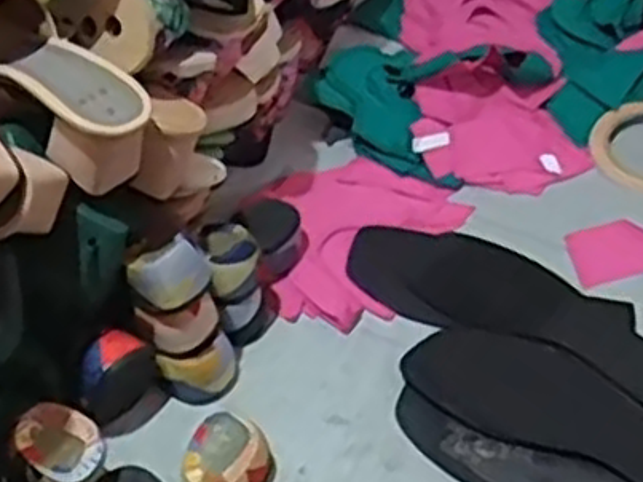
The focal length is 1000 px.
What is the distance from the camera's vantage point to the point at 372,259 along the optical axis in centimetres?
77.7

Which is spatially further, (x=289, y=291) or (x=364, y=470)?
(x=289, y=291)

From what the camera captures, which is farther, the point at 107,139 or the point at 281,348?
the point at 281,348

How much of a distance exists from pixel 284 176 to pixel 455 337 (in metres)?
0.23

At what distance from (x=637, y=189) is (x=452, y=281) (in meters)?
0.19

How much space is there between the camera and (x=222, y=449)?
633 millimetres

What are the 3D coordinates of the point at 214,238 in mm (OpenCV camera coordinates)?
(-77, -2, 720)

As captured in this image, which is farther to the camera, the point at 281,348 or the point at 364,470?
the point at 281,348

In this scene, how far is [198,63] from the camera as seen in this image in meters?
0.70

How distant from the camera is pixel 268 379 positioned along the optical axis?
0.72 m

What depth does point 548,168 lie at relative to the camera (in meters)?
0.86

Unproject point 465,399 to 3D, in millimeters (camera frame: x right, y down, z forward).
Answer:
(95, 105, 686)

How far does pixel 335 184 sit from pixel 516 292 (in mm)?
180

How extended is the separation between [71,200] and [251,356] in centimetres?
18.4

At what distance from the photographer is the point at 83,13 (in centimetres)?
69.3

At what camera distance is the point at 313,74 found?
0.91 meters

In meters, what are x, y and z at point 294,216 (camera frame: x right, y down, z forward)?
(-0.022, -0.019, 0.787)

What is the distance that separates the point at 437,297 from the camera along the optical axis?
753mm

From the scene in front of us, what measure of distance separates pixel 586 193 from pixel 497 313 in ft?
0.52

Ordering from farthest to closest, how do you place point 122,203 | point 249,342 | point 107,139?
1. point 249,342
2. point 122,203
3. point 107,139

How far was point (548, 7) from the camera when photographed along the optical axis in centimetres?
100.5

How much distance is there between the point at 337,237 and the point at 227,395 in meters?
0.17

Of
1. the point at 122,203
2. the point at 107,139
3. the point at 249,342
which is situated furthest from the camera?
the point at 249,342
